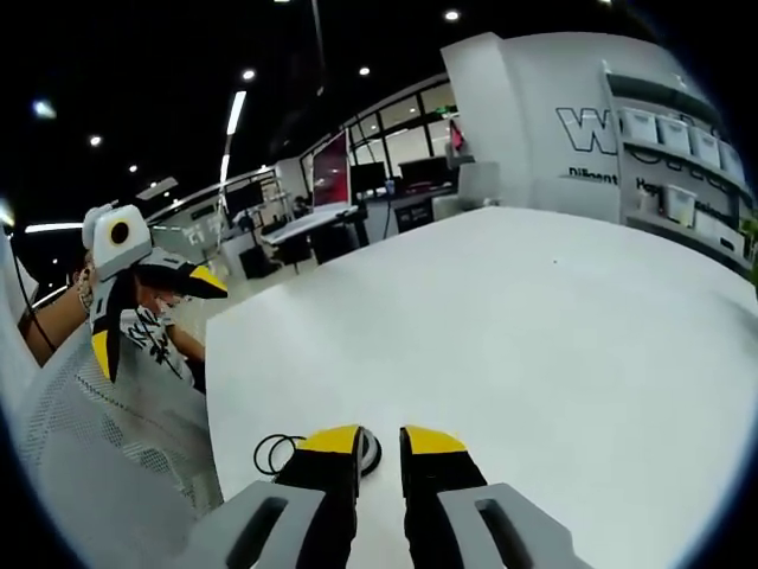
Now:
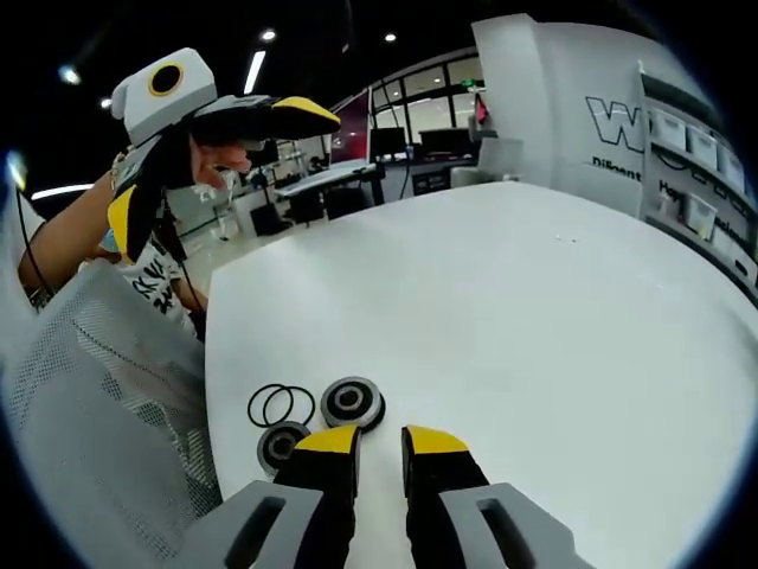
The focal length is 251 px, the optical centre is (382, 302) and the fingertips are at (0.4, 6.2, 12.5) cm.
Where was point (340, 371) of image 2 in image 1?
[340, 414]
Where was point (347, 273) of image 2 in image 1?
[338, 319]
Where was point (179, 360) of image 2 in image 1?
[180, 409]
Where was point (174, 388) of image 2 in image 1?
[178, 436]
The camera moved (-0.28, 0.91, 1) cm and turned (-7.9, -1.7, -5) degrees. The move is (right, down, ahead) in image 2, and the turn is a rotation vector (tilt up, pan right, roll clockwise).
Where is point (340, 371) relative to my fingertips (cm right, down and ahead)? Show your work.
In image 1: (340, 414)
Lens distortion: small
Corrected for the turn = (340, 414) rotated by (7.9, 1.7, 5) degrees = (342, 371)
Parallax in x = 342 − 340 = 2 px, too small to triangulate
Estimated depth ≈ 20.3 cm
Right of the camera ≈ -3.5 cm
Down from the camera ≈ 5.8 cm
Offset = (right, down, depth) − fingertips = (-3.5, 5.8, 20.3) − (0.4, 6.2, 12.5) = (-3.9, -0.4, 7.8) cm
If I closed now, would that point be between the fingertips? no
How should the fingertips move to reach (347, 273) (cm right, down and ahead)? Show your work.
In image 1: (338, 319)
Lens distortion: small
Corrected for the turn = (338, 319) rotated by (7.9, 1.7, 5) degrees = (346, 281)
Parallax in y = 281 − 273 = 8 px, too small to triangulate
Estimated depth ≈ 34.8 cm
Right of the camera = (x − centre x) × depth / focal length = (347 − 382) × 34.8 / 251 = -4.9 cm
Down from the camera = (y − centre y) × depth / focal length = (273 − 302) × 34.8 / 251 = -4.0 cm
Offset = (right, down, depth) − fingertips = (-4.9, -4.0, 34.8) − (0.4, 6.2, 12.5) = (-5.3, -10.2, 22.3) cm
If I closed now, would that point be between the fingertips? no
